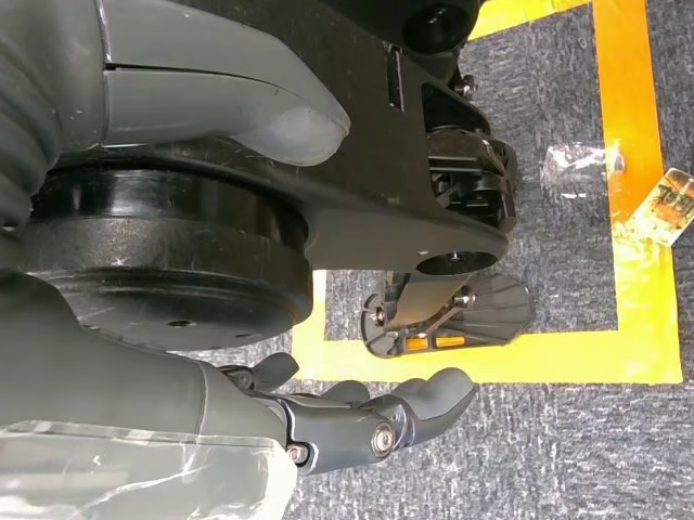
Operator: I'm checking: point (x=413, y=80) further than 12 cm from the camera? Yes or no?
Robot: Yes
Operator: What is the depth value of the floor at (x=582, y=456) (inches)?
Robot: Roughly 24.1 in
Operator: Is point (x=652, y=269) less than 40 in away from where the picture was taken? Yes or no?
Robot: Yes
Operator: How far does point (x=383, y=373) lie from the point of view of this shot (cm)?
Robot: Roughly 78.1 cm
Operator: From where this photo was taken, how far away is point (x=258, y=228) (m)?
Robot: Roughly 0.170 m
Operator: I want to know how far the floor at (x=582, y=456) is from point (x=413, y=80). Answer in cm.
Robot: Roughly 58.0 cm
